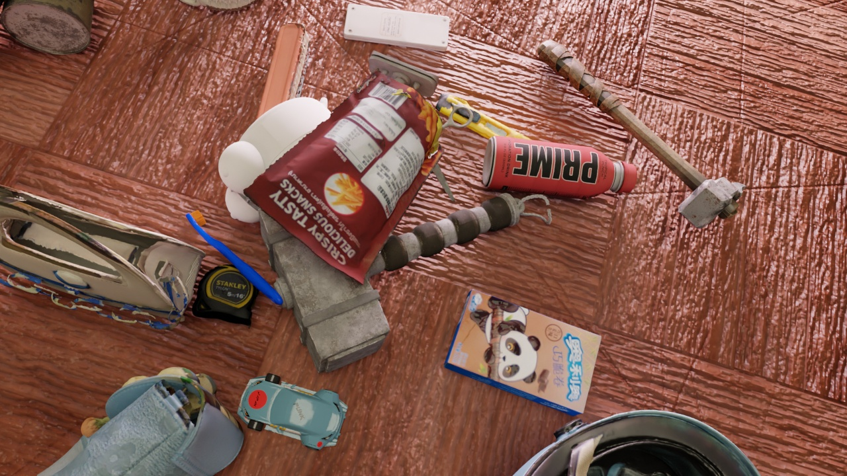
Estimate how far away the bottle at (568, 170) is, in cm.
71.9
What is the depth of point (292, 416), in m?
0.596
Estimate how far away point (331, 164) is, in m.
0.570
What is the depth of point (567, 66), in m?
0.727
